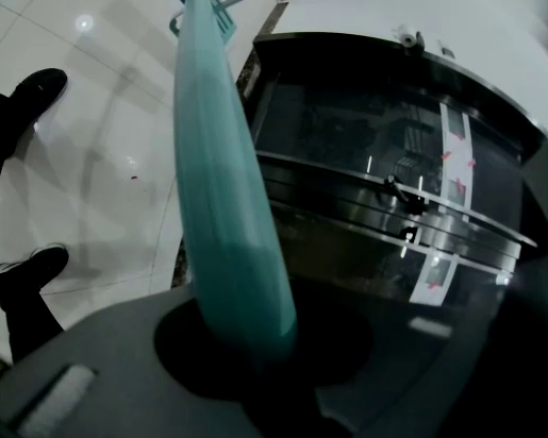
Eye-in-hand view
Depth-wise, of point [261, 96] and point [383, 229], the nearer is point [383, 229].
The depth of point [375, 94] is 701 mm.
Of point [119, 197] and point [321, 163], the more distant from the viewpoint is point [321, 163].
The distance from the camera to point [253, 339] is 56 mm.
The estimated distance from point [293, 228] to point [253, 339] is 764 mm.
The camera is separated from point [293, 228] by 813 mm.
